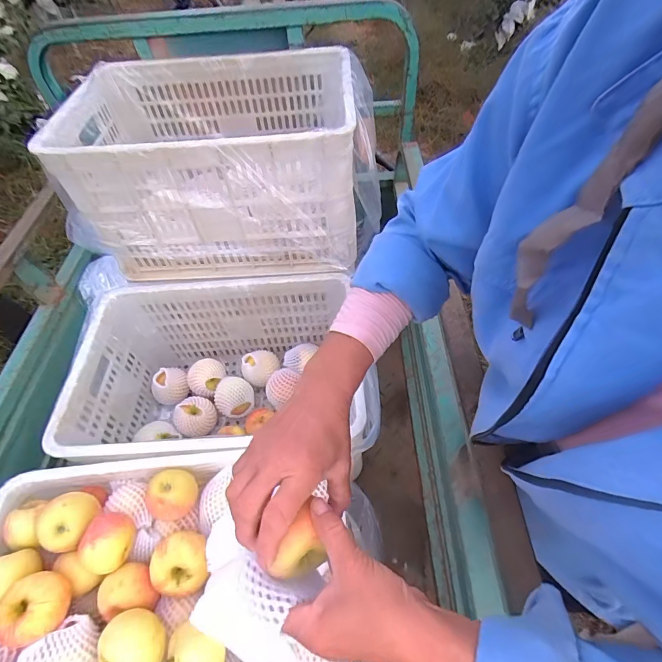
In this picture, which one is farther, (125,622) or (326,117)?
(326,117)

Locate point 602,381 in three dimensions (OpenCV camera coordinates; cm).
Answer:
(14.3, 2.7, 19.9)

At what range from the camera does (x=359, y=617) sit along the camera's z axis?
26.2 cm

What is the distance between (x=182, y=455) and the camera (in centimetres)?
59.0

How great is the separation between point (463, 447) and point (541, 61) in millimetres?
514

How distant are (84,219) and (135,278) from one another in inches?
6.06

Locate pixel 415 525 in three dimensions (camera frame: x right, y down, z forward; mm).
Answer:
(169, 392, 759)

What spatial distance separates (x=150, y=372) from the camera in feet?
3.078

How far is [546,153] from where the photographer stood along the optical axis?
22.2cm

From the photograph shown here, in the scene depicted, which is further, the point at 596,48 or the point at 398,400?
the point at 398,400

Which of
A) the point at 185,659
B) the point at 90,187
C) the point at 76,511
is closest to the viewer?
the point at 185,659

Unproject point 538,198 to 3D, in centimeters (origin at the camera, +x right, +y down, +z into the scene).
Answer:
(13.0, -8.3, 23.6)

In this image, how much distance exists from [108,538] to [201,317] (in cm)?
50.4

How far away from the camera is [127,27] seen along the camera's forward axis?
0.743m

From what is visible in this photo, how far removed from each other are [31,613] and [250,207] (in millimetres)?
651

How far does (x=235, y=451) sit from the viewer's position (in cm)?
59.0

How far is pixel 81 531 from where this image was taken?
0.523 metres

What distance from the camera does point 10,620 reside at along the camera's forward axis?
17.68 inches

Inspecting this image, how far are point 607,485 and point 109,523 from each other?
581 mm

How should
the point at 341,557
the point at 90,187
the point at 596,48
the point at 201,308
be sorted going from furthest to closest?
the point at 201,308 > the point at 90,187 > the point at 341,557 > the point at 596,48

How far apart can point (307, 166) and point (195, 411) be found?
592 mm

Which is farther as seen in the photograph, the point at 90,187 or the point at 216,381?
the point at 216,381

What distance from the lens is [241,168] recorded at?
0.628 m
